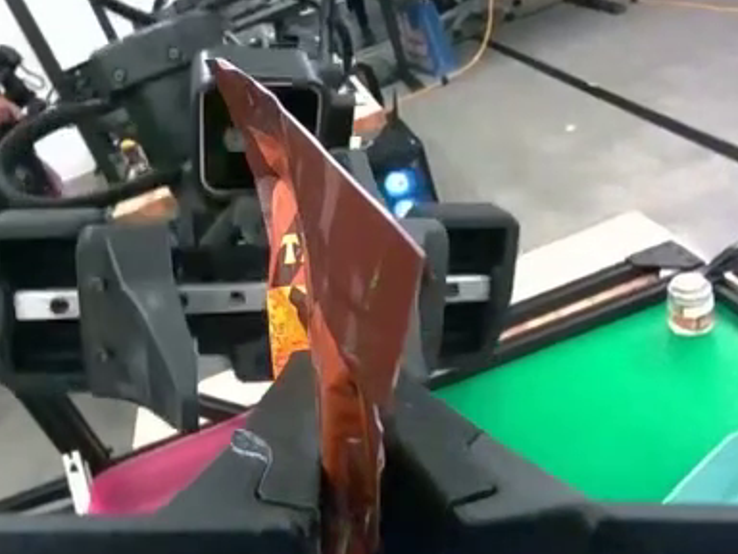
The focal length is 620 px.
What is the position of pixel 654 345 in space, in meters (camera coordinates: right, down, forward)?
(0.303, 0.073, 0.714)

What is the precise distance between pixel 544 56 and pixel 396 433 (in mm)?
4517

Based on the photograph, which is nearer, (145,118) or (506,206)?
(145,118)

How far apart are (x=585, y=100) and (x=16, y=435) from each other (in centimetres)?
315.8

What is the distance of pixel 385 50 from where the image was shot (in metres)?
4.685

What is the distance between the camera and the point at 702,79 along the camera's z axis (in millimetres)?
3218

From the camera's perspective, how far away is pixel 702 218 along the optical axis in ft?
7.586

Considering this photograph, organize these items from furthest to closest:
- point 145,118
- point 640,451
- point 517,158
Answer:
1. point 517,158
2. point 640,451
3. point 145,118

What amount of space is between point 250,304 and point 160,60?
0.378 ft

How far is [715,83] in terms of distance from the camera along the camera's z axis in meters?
3.128

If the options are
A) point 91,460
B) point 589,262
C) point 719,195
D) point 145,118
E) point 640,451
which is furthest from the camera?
point 719,195

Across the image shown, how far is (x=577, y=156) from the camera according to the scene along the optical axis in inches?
116.53

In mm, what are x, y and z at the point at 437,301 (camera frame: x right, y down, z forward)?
(22, 8, 212)

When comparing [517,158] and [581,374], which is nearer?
[581,374]

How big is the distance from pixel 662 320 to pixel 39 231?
701 millimetres

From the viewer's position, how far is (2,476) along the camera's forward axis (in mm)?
2149

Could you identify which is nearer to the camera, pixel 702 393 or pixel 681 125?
pixel 702 393

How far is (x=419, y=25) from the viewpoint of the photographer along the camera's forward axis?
4.502 m

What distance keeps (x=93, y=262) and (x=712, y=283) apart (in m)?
0.722

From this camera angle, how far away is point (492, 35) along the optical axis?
16.134 feet

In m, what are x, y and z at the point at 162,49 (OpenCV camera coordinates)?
(-0.086, -0.095, 0.252)

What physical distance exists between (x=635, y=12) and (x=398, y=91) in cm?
160.1

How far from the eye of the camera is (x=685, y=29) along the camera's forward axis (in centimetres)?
383.6
